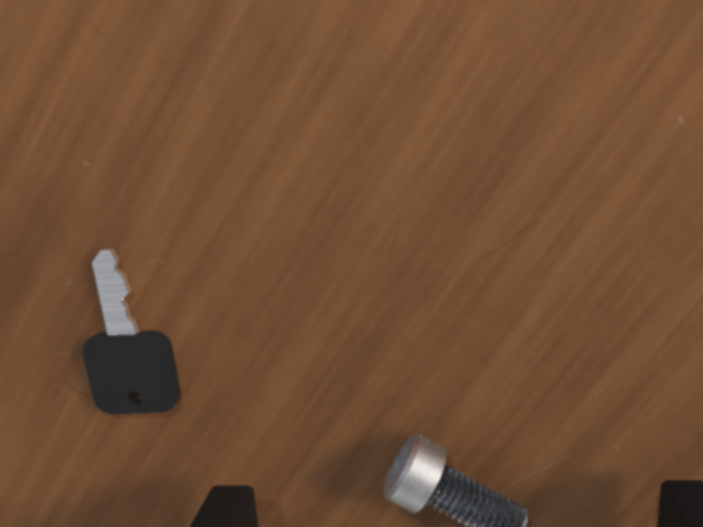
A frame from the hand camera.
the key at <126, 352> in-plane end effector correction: 3 inches left, then 2 inches up.
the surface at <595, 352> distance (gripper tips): 2 inches.
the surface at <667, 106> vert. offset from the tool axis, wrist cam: 4 inches up.
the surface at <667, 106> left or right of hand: Right.
